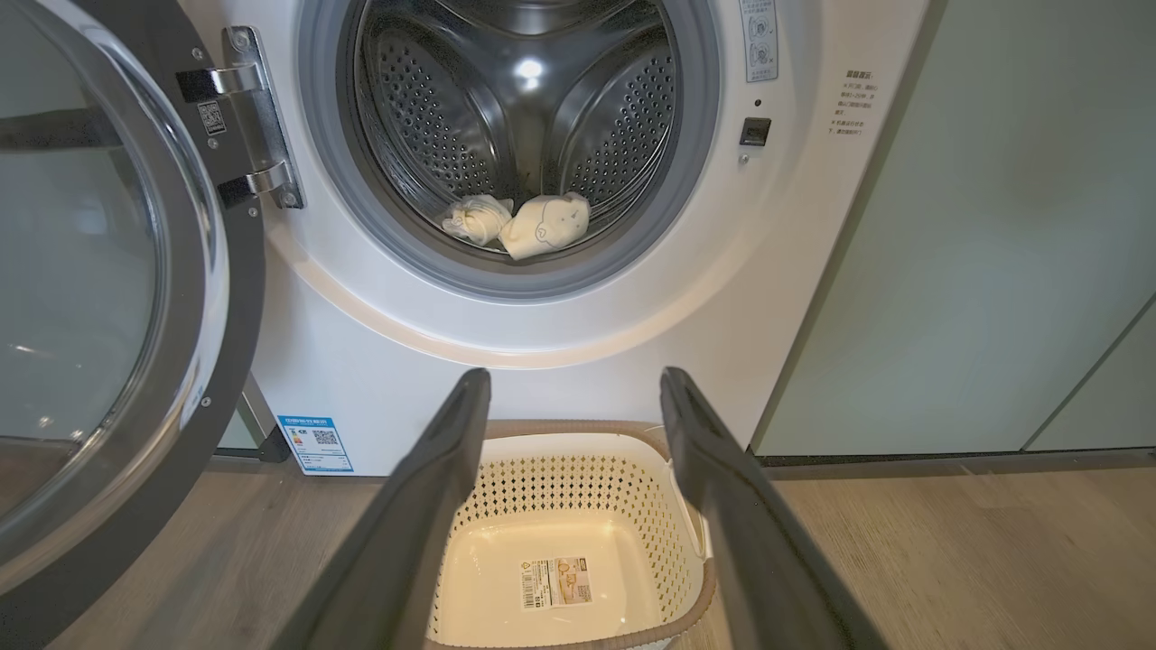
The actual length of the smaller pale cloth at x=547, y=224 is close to 101 mm.
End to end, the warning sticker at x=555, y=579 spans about 79 mm.
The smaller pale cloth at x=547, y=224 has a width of 60 mm.
